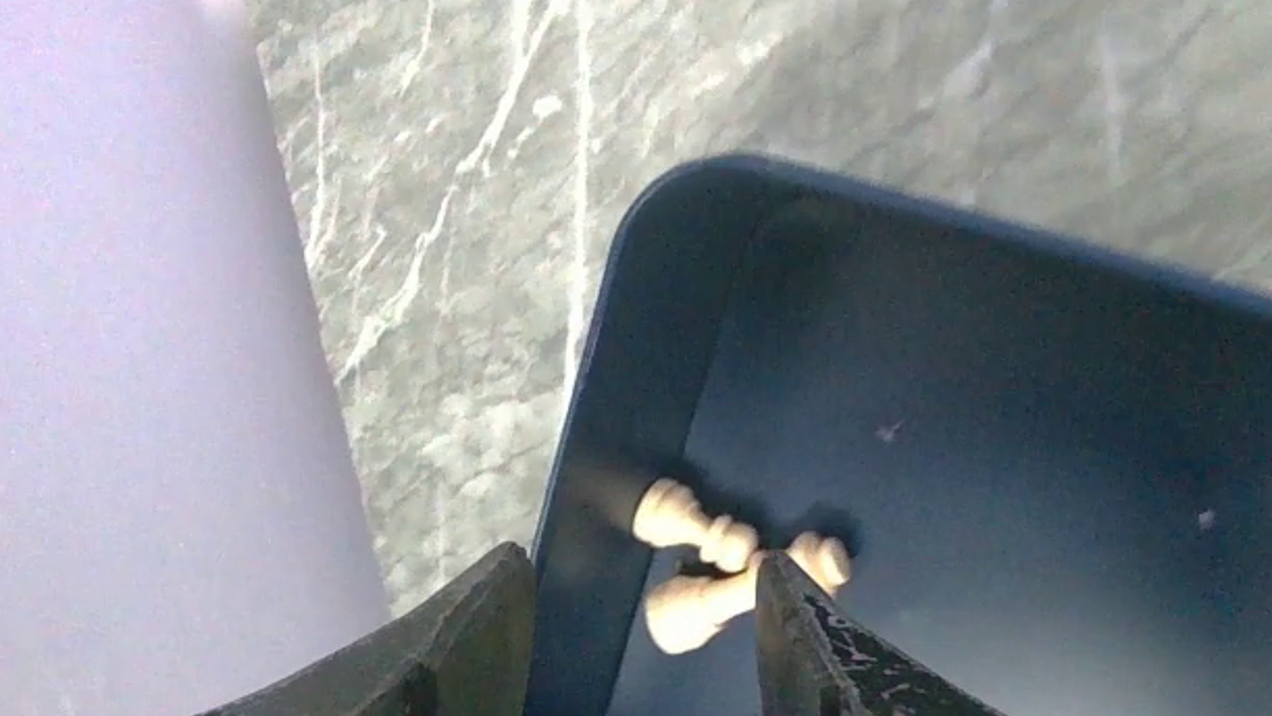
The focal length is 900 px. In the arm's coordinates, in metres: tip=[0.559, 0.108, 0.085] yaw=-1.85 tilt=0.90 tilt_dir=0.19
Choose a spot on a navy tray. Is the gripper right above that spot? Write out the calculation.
Navy tray: at (1139, 471)
Going straight down, the gripper lands at: (803, 508)
Error right in the image ≈ 0.069 m
Error up in the image ≈ 0.014 m
Image right, in the arm's axes = (cos(yaw), sin(yaw)) = (cos(-1.85), sin(-1.85)) = (-0.276, -0.961)
Image up, in the arm's axes = (-sin(yaw), cos(yaw)) = (0.961, -0.276)
Move = error right · image right + error up · image up = 0.069 · (-0.276, -0.961) + 0.014 · (0.961, -0.276) = (-0.006, -0.070) m
Target = tip + move = (0.559, 0.108) + (-0.006, -0.070) = (0.553, 0.038) m
Length of the move = √((-0.006)² + (-0.070)²) = 0.070 m
Lined up (within 0.02 m)? 0.070 ≥ 0.02, so no
